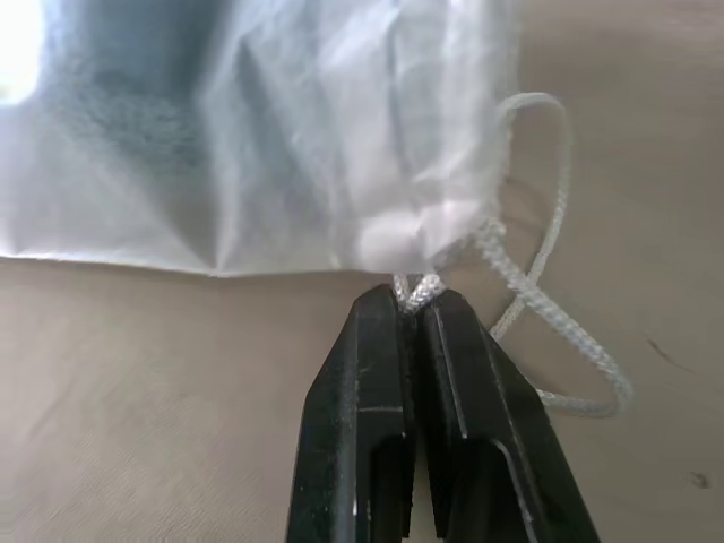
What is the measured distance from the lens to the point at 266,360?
0.095 m

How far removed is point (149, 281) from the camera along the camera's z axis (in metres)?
0.106

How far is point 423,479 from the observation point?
69 mm

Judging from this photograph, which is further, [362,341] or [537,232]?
[537,232]

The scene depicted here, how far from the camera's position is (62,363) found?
10.2 centimetres

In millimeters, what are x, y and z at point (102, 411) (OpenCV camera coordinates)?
(-56, 30, 96)

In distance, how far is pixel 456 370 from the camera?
0.066m

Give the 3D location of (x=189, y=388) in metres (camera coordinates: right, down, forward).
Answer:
(-0.038, 0.025, 0.097)

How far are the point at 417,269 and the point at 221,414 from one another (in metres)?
0.051

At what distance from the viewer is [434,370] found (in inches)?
2.65

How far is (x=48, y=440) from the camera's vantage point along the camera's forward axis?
9.3 cm

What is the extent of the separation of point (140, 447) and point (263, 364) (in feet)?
0.098

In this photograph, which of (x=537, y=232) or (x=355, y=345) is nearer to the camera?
(x=355, y=345)

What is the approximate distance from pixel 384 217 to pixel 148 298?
2.39 inches

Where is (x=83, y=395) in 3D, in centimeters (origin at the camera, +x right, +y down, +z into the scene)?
(-6.2, 2.7, 9.8)

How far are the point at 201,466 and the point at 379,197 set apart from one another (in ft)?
0.209

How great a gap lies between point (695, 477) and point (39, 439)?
5.03 inches

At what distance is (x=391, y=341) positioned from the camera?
71 mm

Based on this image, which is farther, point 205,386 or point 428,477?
point 205,386

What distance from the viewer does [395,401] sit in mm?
62

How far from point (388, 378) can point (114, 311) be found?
7.5 cm
